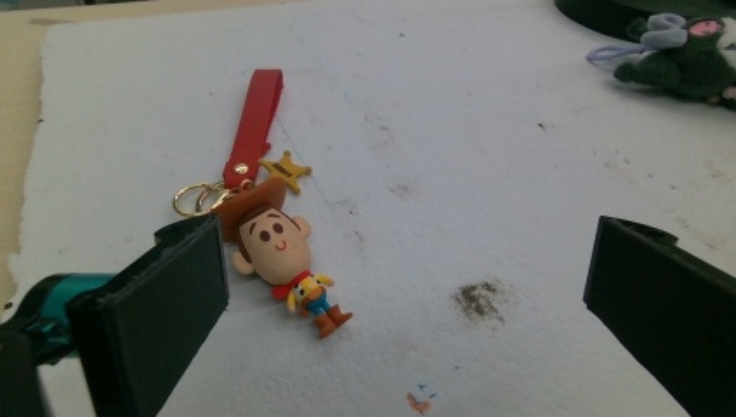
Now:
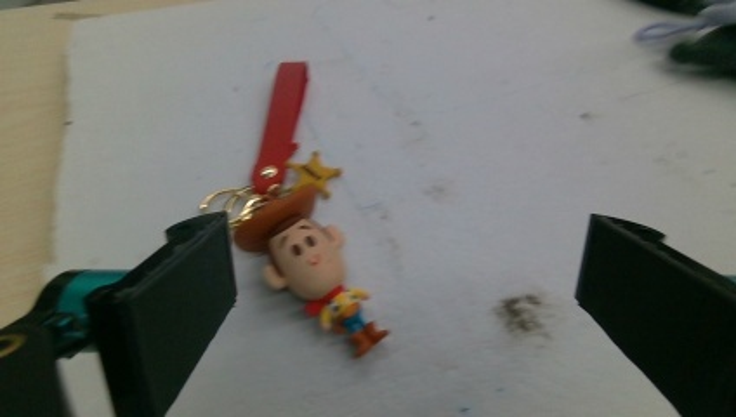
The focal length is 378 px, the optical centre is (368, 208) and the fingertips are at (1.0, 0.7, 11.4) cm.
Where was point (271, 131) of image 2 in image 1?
[244, 132]
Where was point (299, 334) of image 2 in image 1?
[266, 318]
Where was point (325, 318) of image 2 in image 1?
[291, 301]
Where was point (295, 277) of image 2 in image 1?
[263, 261]
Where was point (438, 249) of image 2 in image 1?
[401, 241]
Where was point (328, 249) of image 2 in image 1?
[296, 236]
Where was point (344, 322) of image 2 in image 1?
[309, 305]
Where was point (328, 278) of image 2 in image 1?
[295, 263]
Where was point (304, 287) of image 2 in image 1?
[271, 271]
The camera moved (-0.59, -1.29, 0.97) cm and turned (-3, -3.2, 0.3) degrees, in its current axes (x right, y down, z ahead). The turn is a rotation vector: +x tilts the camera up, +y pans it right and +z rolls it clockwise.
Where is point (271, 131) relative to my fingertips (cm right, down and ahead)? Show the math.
Same point in image 1: (244, 132)
Lens distortion: small
Without the rotation = (244, 132) rotated by (3, 3.2, -0.3) degrees = (265, 113)
Disparity in y = 113 - 131 = -18 px
Pixels from centre = 113 - 208 = -95 px
Depth = (focal length * move down - pixels from centre * move ahead) / disparity = (378 * (-1.29) - (-95) * 0.97) / (-18) = (-487.62 - (-92.15)) / (-18) = -395.47 / (-18) = 22.0 cm
Right of the camera = (x - centre x) * depth / focal length = (271 - 368) * 22.0 / 378 = -5.6 cm
Down from the camera = (y - centre y) * depth / focal length = (131 - 208) * 22.0 / 378 = -4.5 cm
From the fingertips = (right, down, depth) - fingertips = (-5.6, -4.5, 22.0) - (1.0, 0.7, 11.4) = (-6.6, -5.2, 10.6) cm
Between the fingers? no
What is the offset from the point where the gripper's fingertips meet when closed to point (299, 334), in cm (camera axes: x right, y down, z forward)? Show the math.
Same point in image 1: (266, 318)
Lens distortion: small
Without the rotation = (266, 318) rotated by (3, 3.2, -0.3) degrees = (290, 296)
Disparity in y = 296 - 334 = -38 px
Pixels from centre = 296 - 208 = 88 px
Depth = (focal length * move down - pixels from centre * move ahead) / disparity = (378 * (-1.29) - 88 * 0.97) / (-38) = (-487.62 - 85.36) / (-38) = -572.98 / (-38) = 15.1 cm
Right of the camera = (x - centre x) * depth / focal length = (299 - 368) * 15.1 / 378 = -2.8 cm
Down from the camera = (y - centre y) * depth / focal length = (334 - 208) * 15.1 / 378 = 5.0 cm
From the fingertips = (right, down, depth) - fingertips = (-2.8, 5.0, 15.1) - (1.0, 0.7, 11.4) = (-3.8, 4.3, 3.7) cm
Between the fingers? no
